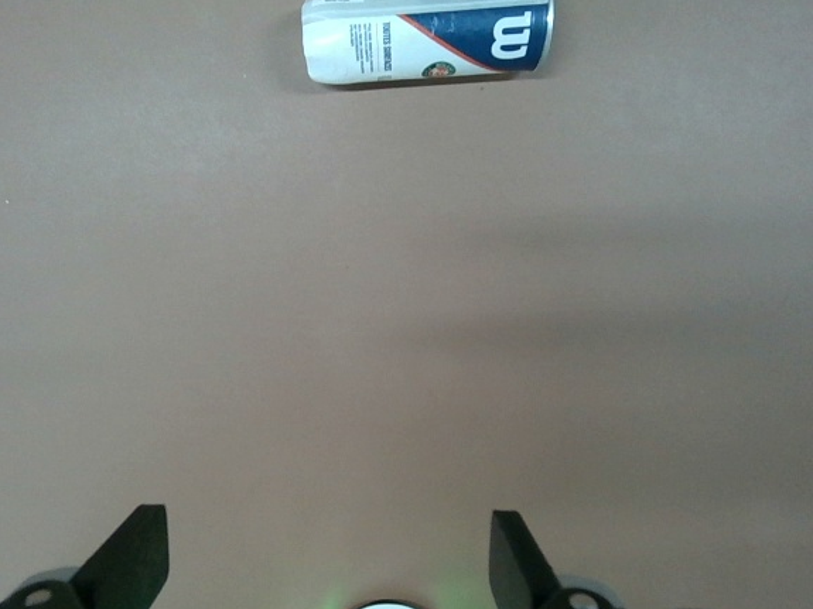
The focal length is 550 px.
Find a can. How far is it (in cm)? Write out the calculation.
Position in the image: (375, 34)
Edges: (302, 40), (552, 23)
Apparent size = √((552 − 302)² + (40 − 23)²) = 251 px
Real size ≈ 20.9 cm
Depth = focal length × real size ÷ apparent size = 550 × 20.9 ÷ 251 = 45.8 cm
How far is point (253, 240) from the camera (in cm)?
58.2
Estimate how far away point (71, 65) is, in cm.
53.5
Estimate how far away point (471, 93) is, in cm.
53.7
